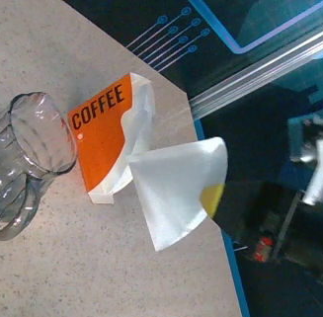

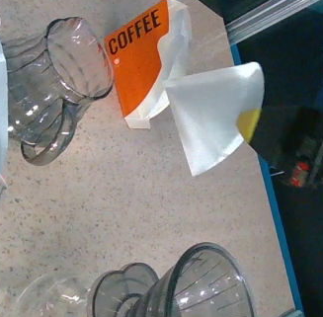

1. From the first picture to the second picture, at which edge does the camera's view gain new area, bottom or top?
Bottom
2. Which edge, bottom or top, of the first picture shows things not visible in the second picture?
Top
